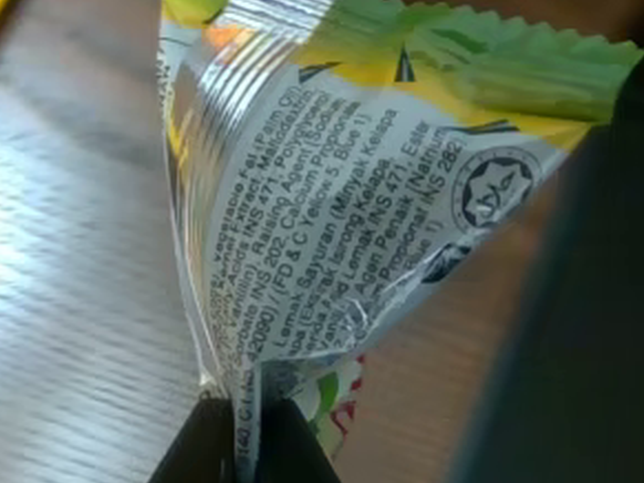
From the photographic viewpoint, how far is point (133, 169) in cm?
16.5

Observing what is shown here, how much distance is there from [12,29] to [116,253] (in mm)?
58

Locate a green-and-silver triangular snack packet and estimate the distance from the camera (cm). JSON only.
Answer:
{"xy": [348, 160], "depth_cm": 7.3}

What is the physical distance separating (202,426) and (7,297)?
0.370ft

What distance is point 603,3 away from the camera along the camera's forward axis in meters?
0.163

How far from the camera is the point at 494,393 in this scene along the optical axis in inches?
7.86

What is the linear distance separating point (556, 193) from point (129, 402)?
0.397 feet

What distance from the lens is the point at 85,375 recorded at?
18.6 centimetres

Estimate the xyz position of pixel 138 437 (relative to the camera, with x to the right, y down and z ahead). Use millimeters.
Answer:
(-50, 53, 196)

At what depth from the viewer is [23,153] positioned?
0.526 ft

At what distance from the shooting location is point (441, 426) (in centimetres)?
20.5

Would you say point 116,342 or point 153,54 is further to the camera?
point 116,342

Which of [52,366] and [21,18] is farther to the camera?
[52,366]

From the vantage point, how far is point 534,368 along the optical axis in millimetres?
197

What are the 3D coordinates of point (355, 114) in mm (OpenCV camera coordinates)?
(3, -13, 74)

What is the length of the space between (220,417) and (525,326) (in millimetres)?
125

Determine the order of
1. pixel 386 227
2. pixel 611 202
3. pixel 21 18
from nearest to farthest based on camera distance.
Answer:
1. pixel 386 227
2. pixel 21 18
3. pixel 611 202

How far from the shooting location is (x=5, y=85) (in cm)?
15.4
